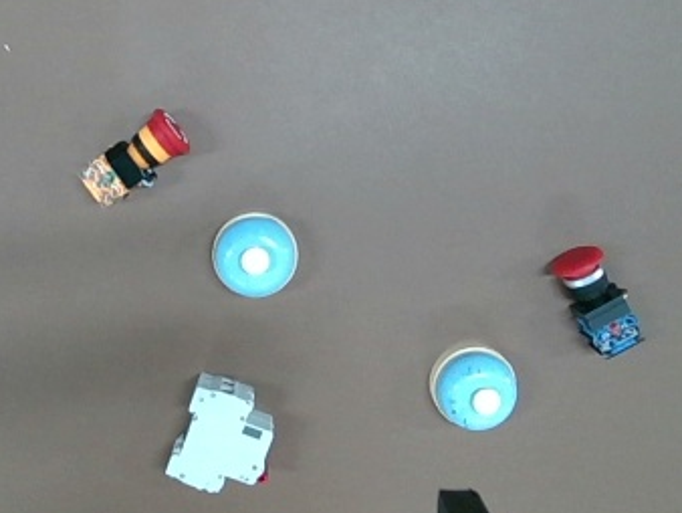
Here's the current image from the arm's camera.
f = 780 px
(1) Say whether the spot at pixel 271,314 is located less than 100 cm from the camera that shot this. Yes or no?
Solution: Yes.
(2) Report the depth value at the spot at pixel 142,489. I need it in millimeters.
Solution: 615 mm, roughly.
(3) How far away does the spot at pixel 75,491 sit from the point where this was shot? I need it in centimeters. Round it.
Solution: About 61 cm from the camera.
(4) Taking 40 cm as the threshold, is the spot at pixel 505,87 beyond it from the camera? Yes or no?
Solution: Yes.
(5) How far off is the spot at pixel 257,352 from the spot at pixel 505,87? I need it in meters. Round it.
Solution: Straight line: 0.27 m.
